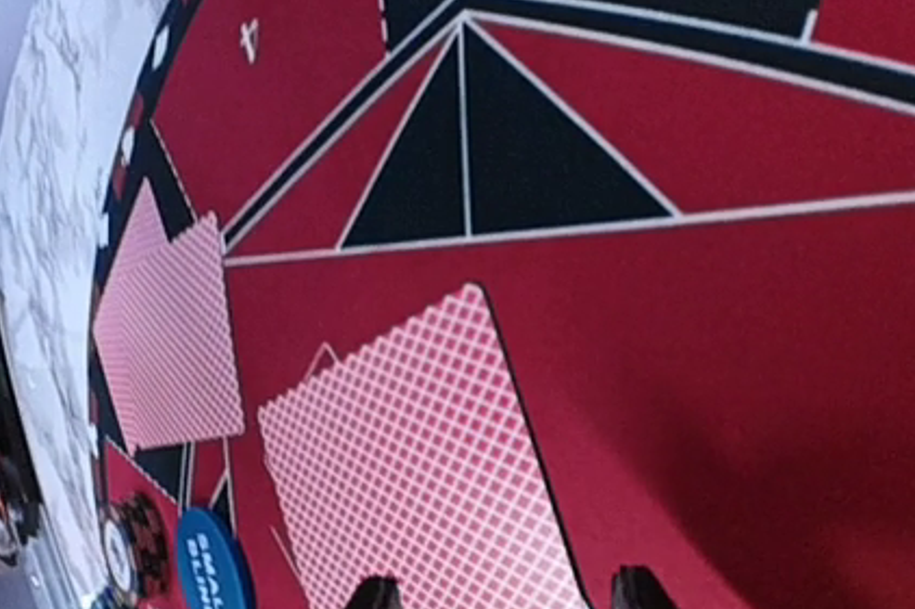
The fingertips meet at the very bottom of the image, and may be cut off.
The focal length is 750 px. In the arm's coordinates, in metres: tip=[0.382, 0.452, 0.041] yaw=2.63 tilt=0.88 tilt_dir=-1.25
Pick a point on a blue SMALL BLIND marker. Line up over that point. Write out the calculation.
Blue SMALL BLIND marker: pixel (215, 571)
Spot straight below the gripper: (610, 559)
Gap right in the picture ≈ -0.137 m
Gap up in the picture ≈ -0.039 m
Picture right, in the arm's axes = (cos(yaw), sin(yaw)) = (cos(2.63), sin(2.63)) = (-0.872, 0.490)
Picture up, in the arm's axes = (-sin(yaw), cos(yaw)) = (-0.490, -0.872)
Move = gap right × picture right + gap up × picture up = -0.137 × (-0.872, 0.490) + (-0.039) × (-0.490, -0.872) = (0.139, -0.033) m
Target = tip + move = (0.382, 0.452) + (0.139, -0.033) = (0.521, 0.419) m
Distance to move = √(0.139² + (-0.033)²) = 0.143 m
Lined up before the move (within 0.02 m)? 0.143 ≥ 0.02, so no
